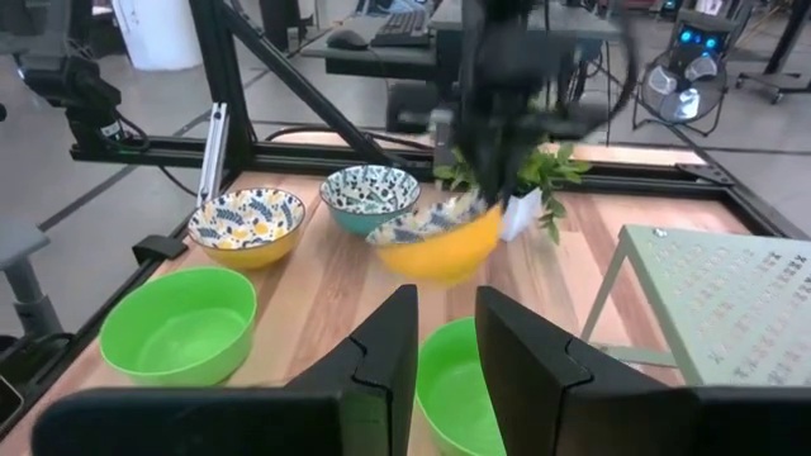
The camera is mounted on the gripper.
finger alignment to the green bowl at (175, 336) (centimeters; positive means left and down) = [22.4, 16.6]
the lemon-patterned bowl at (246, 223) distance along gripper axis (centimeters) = 36.5
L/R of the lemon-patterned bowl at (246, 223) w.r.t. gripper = left
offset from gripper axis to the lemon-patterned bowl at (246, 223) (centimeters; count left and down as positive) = [20.2, 10.6]
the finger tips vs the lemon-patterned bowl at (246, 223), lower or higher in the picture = lower
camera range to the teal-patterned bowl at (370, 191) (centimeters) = 54.6
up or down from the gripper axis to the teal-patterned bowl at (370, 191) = down
